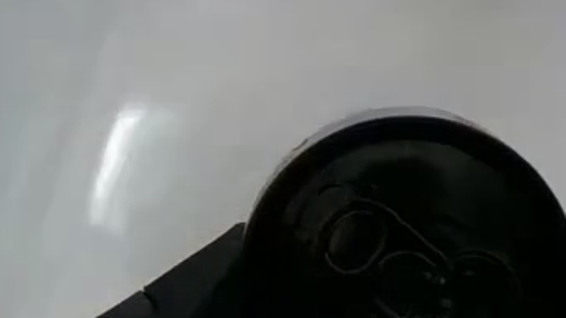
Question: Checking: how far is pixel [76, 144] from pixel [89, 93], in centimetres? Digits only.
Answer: 2.7

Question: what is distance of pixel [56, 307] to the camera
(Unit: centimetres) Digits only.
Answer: 27.5

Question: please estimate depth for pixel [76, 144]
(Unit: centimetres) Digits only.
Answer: 28.3

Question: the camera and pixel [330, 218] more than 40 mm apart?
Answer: yes

